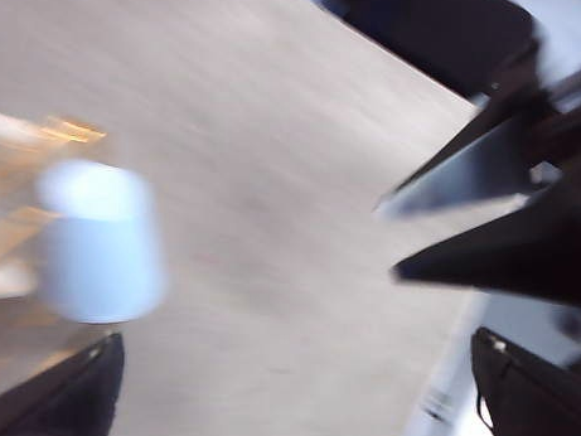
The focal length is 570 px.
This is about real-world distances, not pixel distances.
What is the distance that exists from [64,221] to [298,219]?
28.2 centimetres

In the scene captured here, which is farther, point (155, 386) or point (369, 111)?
point (369, 111)

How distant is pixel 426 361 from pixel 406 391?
4.2 cm

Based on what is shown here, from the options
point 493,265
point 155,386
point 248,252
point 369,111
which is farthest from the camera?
point 369,111

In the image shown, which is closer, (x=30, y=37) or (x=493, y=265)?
(x=493, y=265)

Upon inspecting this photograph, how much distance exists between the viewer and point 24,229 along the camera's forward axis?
0.54 metres

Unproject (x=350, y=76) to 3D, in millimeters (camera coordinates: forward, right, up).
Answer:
(795, 84, 196)

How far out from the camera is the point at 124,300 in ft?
1.50

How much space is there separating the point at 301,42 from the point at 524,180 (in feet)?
2.00

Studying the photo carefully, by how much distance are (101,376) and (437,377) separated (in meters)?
0.49

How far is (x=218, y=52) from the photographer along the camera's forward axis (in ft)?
2.48

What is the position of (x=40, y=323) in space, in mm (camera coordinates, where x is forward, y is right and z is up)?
(492, -213, -90)

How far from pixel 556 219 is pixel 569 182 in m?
0.01

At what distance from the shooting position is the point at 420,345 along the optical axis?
56.9 cm

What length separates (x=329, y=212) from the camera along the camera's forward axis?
2.106ft

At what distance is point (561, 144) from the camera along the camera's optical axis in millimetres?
220

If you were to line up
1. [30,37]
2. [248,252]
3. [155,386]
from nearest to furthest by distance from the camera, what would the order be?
[155,386]
[248,252]
[30,37]

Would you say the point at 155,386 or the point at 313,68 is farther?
the point at 313,68

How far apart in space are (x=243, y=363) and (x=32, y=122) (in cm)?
34.3

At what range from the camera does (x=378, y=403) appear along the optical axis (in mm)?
522

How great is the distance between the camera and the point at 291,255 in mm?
596

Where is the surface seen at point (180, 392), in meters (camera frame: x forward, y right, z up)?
(0.485, -0.093, -0.149)

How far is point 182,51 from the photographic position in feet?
2.42
